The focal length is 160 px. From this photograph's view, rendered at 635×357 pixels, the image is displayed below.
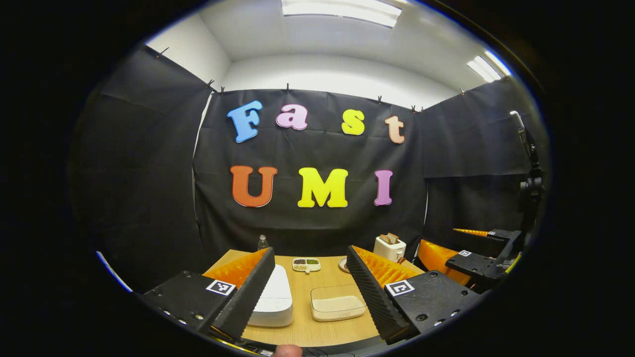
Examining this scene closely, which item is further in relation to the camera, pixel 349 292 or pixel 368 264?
pixel 349 292

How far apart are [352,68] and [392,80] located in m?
0.463

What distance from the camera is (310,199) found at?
3.361ft

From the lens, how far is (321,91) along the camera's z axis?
1.083m

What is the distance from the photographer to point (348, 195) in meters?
1.049

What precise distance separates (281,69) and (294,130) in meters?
0.806

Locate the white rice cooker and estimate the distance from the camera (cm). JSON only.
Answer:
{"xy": [271, 297], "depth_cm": 32.5}

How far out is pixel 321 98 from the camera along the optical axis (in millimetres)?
1075

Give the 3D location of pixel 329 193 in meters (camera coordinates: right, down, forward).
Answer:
(0.086, 0.092, 1.041)

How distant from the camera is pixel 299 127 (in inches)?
41.14

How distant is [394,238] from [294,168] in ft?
2.554

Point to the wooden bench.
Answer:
[297, 327]

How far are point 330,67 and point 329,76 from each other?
7.20 inches

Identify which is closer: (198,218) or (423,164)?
(198,218)

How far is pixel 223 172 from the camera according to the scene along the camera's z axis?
942 mm

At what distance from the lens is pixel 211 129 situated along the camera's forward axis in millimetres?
918

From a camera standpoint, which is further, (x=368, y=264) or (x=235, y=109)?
(x=235, y=109)

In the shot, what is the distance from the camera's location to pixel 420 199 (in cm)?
103.0

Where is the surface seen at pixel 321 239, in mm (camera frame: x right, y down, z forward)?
(31, 442, 1001)
